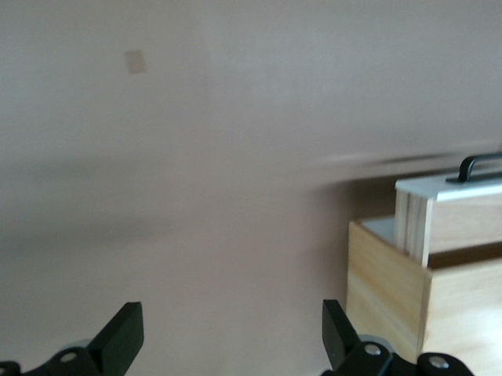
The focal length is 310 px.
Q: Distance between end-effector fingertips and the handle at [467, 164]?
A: 16.1 in
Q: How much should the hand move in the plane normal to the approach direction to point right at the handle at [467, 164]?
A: 12.0 in to the right, 3.1 in up
